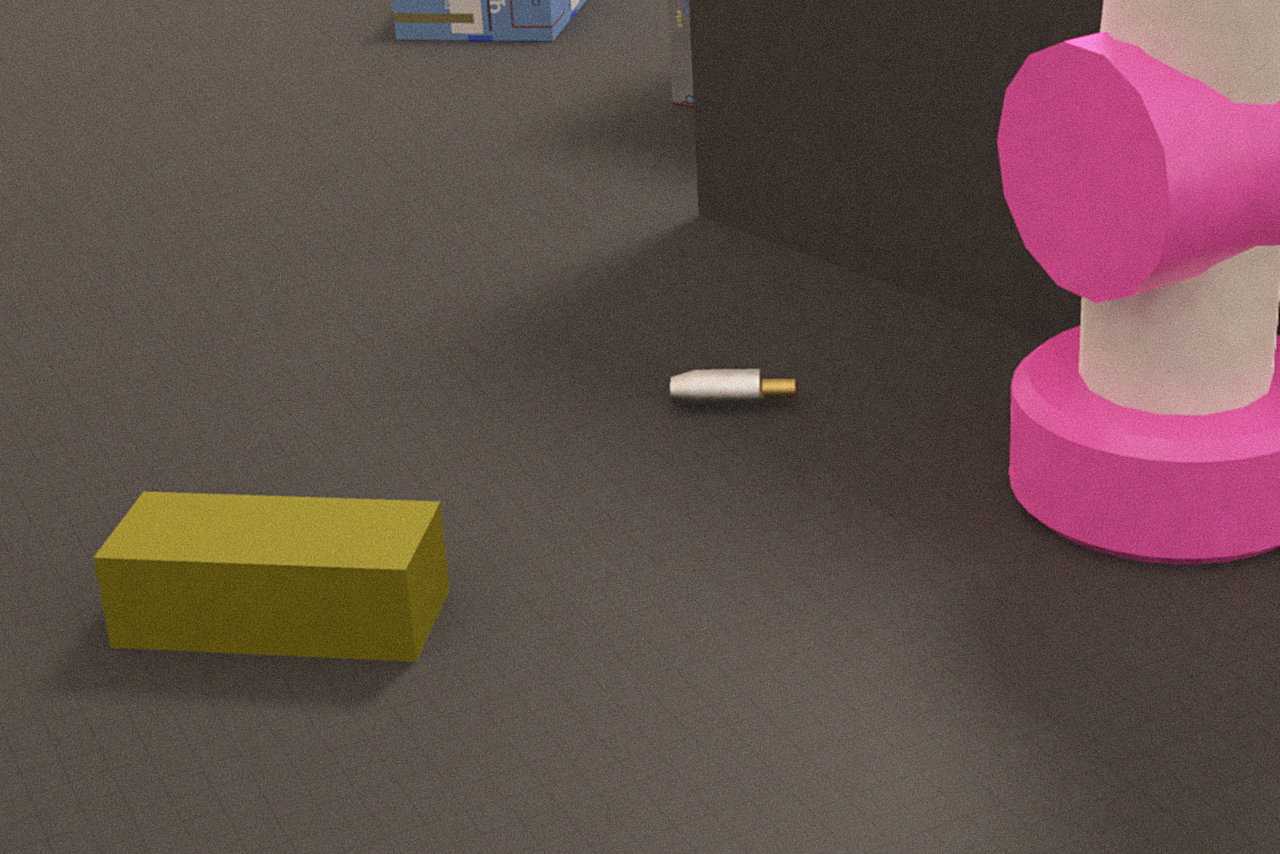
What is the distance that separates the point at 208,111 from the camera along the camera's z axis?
91.7cm

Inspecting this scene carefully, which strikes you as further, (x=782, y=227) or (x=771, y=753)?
(x=782, y=227)

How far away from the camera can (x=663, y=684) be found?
514 mm

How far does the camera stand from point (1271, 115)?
51.0 centimetres

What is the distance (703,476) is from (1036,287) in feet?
0.43

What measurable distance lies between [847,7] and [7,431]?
0.29 meters

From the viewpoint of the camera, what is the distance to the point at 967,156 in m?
0.67

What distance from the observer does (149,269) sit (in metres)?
0.76

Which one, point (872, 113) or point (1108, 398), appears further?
point (872, 113)

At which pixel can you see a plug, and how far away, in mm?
(728,389), 634 mm

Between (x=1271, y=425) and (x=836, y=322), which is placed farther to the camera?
(x=836, y=322)

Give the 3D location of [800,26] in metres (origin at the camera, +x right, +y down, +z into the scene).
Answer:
(0.052, -0.129, 0.708)

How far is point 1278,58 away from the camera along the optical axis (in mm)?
505

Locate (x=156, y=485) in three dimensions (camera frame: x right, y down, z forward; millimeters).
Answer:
(-136, 16, 618)

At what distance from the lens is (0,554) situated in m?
0.59

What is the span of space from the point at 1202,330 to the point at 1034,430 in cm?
4.9

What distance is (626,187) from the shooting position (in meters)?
0.81

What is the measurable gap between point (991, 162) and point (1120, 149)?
0.15 metres
